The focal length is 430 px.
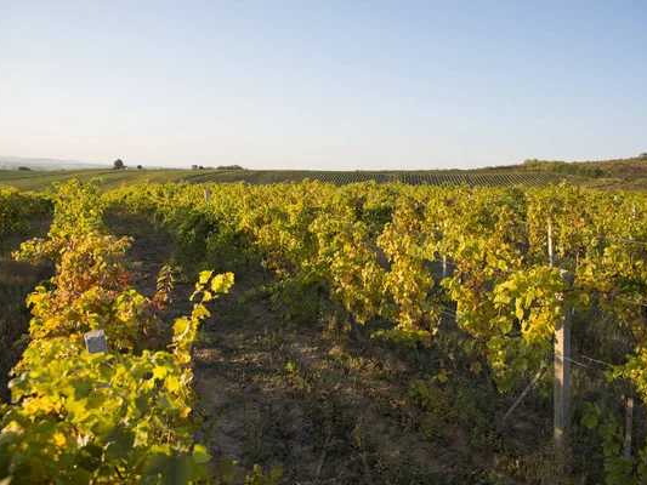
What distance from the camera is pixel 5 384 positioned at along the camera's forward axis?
15.1 feet

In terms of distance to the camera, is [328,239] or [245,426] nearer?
[245,426]

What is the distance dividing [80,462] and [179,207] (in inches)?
426

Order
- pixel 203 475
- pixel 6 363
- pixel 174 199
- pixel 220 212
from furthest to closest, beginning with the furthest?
pixel 174 199, pixel 220 212, pixel 6 363, pixel 203 475

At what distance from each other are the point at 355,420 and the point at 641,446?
264cm

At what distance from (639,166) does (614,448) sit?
7517cm

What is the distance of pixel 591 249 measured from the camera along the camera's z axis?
652 centimetres

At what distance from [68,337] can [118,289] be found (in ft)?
2.61

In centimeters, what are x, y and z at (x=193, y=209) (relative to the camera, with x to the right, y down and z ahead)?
(-320, -82, 1082)

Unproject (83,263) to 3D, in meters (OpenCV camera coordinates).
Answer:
(-2.36, 0.21, 4.35)

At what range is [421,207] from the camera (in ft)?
47.4

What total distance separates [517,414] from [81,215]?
7792 millimetres

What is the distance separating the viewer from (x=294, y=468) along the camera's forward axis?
373 centimetres

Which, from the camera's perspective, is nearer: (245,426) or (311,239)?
(245,426)

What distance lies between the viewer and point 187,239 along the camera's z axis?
9.77 m

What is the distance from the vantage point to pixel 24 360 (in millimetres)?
2484

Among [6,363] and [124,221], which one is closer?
[6,363]

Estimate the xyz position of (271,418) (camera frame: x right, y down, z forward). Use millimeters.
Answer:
(-521, 1771, 4377)

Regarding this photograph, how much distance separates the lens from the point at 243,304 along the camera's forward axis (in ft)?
25.1

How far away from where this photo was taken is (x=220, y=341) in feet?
20.6

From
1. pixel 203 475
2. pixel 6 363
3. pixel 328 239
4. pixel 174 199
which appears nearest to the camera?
pixel 203 475

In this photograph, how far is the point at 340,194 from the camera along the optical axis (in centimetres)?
1376

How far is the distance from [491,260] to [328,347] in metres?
2.61
